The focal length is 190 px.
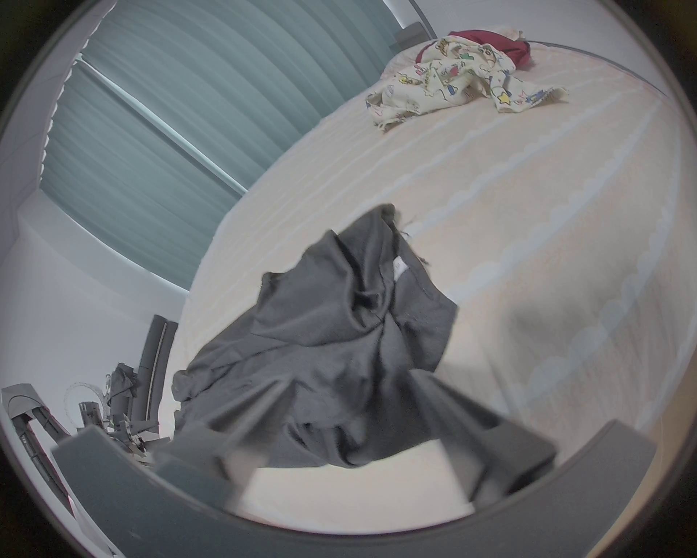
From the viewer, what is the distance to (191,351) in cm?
41.4

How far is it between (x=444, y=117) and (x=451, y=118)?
21mm

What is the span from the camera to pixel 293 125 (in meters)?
1.129

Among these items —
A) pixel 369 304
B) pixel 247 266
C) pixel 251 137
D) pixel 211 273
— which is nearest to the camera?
pixel 369 304

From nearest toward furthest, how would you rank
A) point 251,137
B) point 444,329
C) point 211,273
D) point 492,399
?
point 492,399 < point 444,329 < point 211,273 < point 251,137

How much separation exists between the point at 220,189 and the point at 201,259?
0.908 metres

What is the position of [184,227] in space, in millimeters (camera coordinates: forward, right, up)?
(1449, -1617, 507)

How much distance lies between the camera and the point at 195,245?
163.4cm

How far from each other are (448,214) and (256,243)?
41.8 cm

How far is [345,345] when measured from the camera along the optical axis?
14.2 centimetres

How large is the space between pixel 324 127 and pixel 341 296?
94.6cm

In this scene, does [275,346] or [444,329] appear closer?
[444,329]

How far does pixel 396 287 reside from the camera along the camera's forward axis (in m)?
0.146

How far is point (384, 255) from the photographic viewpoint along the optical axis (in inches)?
6.23

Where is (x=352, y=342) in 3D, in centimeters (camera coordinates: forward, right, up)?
(14.0, 0.3, -4.8)

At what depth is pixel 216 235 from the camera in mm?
1070

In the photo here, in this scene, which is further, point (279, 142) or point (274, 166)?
point (279, 142)

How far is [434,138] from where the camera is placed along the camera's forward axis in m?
0.222

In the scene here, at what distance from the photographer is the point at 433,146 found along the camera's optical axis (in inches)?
8.40

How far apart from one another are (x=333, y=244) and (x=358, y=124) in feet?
1.665

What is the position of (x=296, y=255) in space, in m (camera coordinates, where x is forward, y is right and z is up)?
(0.280, -0.079, 0.037)

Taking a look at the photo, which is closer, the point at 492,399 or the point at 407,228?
the point at 492,399

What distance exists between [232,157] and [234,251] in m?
1.193
